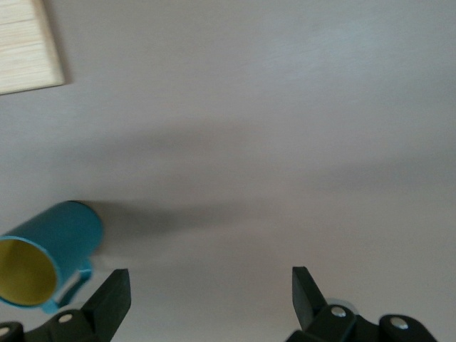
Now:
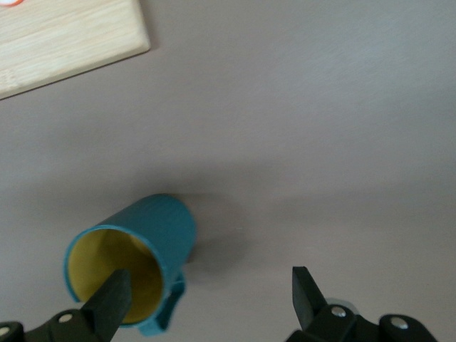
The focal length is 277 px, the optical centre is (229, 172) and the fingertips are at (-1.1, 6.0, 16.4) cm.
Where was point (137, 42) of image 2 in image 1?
[52, 80]
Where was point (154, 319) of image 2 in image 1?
[51, 301]
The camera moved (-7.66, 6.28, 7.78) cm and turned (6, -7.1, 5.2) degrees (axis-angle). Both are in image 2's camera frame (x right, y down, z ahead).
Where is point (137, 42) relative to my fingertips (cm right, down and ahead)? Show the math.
Match in image 1: (52, 80)
Lens distortion: small
Corrected for the turn = (52, 80) rotated by (-6, 7.1, -5.2) degrees = (95, 129)
Disparity in y = 129 - 42 = 87 px
Pixels from centre = 129 - 172 = -43 px
Depth = (focal length × move down - pixels from centre × move ahead) / disparity = (277 × 6.28 - (-43) × 7.78) / 87 = (1739.56 - (-334.54)) / 87 = 2074.1 / 87 = 23.8 cm
Right of the camera ≈ -8.1 cm
Down from the camera ≈ -11.3 cm
Offset = (right, down, depth) - fingertips = (-8.1, -11.3, 23.8) - (-1.1, 6.0, 16.4) = (-7.0, -17.3, 7.4) cm
Between the fingers? no
